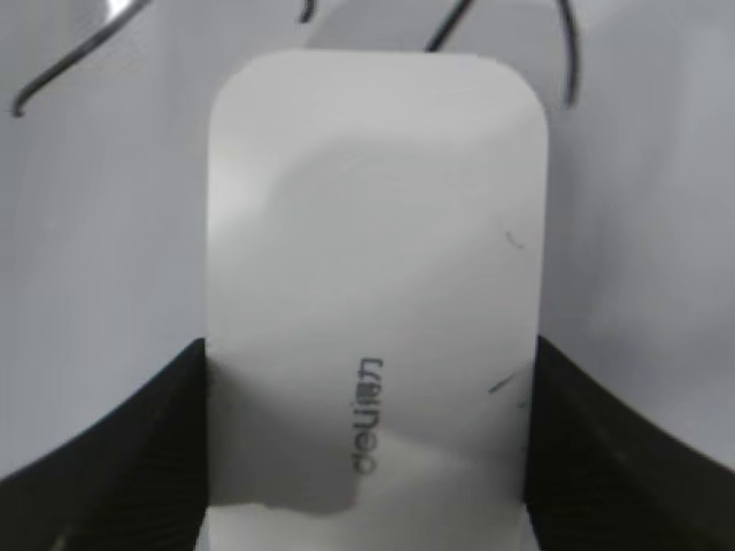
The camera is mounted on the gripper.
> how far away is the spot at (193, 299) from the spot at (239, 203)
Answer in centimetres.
6.2 cm
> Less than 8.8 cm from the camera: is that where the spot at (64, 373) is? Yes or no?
no
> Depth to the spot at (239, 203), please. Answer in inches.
4.0 in
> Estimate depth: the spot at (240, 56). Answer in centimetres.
14.1 cm
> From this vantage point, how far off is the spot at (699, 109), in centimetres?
13.4 cm
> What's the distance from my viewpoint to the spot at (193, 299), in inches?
6.1 in
